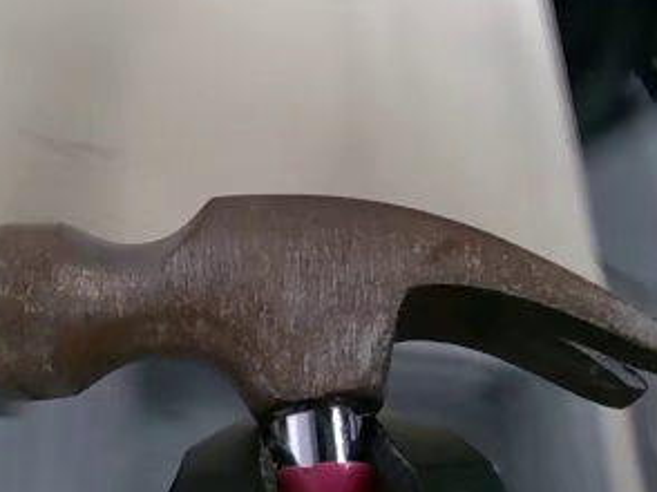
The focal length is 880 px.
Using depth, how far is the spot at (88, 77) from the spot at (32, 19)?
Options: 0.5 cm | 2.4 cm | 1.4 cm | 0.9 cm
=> 2.4 cm
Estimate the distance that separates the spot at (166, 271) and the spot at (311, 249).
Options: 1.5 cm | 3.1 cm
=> 1.5 cm
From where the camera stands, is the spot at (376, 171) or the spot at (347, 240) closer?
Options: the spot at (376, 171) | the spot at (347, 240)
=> the spot at (347, 240)
